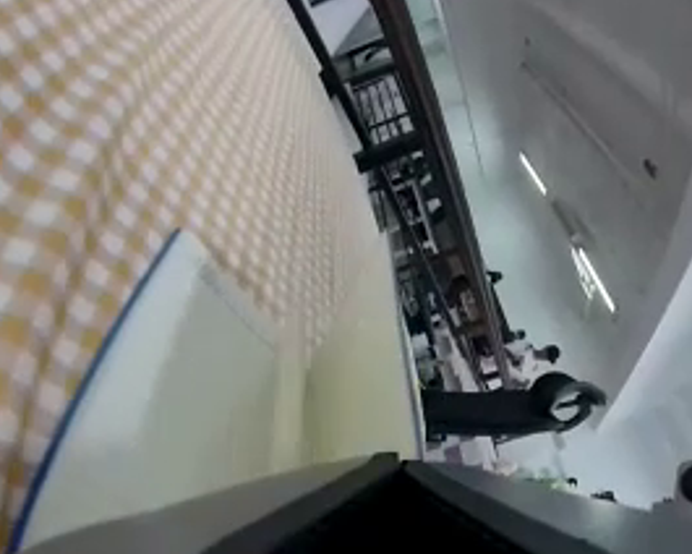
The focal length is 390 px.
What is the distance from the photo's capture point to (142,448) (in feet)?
0.538

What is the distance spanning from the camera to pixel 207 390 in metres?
0.217

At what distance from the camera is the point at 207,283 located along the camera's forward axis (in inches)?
9.69

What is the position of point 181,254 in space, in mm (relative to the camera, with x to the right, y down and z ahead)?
(-98, -13, 230)

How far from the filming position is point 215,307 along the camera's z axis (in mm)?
247

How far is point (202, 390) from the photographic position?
0.698ft

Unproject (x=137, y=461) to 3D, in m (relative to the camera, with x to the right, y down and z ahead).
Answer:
(-0.094, 0.081, 0.159)

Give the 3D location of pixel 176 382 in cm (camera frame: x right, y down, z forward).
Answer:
(-8.8, 5.4, 19.6)

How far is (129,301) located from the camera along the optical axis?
0.181 m

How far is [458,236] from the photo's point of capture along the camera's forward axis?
1559 millimetres

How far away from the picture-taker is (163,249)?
0.709 ft

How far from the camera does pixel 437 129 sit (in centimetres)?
112.7
